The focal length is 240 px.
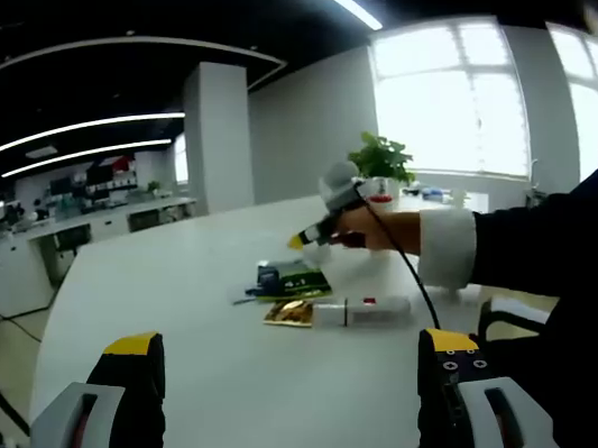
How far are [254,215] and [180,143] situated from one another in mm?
4731

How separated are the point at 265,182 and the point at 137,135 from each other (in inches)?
134.80

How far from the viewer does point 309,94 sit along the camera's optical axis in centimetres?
303.3

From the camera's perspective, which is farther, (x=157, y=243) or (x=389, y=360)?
(x=157, y=243)

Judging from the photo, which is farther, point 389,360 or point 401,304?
point 401,304

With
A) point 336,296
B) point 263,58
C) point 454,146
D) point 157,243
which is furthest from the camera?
point 263,58

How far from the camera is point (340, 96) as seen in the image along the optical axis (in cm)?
272.1

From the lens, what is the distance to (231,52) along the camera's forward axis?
249.6 centimetres

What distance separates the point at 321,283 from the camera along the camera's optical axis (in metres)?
0.389

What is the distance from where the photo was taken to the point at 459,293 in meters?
0.304

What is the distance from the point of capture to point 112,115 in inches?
128.29

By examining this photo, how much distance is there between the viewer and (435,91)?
1.949 meters

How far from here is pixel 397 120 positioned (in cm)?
234.8

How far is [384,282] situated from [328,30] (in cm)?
328.2

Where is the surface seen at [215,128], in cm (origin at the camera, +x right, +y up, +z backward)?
(-104.1, 121.4, -271.9)

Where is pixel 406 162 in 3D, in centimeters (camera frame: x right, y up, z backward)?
(56.6, 32.2, -112.8)

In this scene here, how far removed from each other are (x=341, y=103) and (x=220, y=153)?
167.5 centimetres
